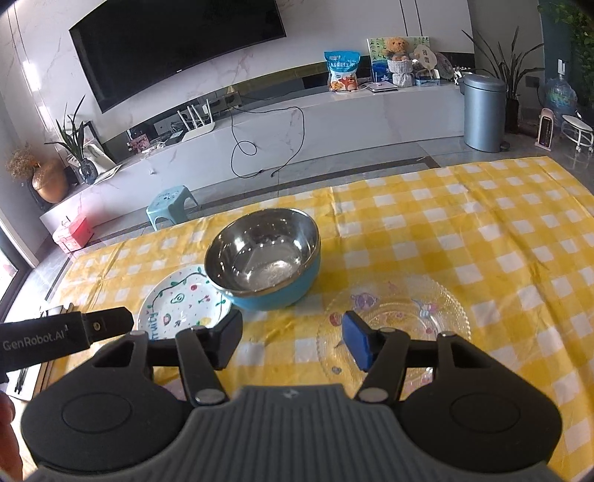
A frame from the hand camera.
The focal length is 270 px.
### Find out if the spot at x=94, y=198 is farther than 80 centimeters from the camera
Yes.

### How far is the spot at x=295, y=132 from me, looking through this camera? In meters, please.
1.330 meters.

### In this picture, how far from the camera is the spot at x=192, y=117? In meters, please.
1.386 meters.

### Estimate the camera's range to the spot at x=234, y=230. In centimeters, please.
31.9 centimeters.

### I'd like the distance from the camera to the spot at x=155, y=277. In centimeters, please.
40.4 centimeters.

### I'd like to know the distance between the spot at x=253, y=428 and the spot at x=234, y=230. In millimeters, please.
286 millimeters.

